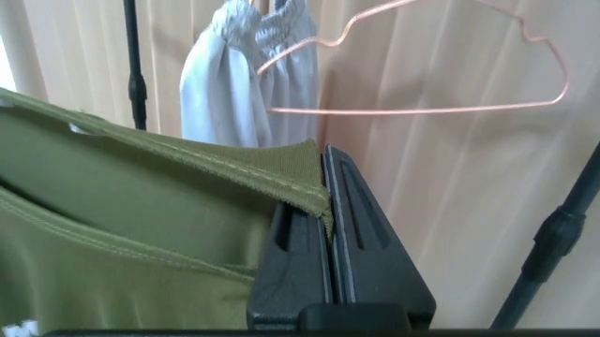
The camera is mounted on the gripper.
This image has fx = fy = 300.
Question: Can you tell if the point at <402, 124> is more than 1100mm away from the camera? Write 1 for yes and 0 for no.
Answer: 0

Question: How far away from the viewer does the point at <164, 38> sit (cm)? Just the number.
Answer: 64.9

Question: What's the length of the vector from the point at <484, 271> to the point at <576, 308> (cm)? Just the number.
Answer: 16.4

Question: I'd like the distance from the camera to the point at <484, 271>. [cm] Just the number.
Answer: 60.0

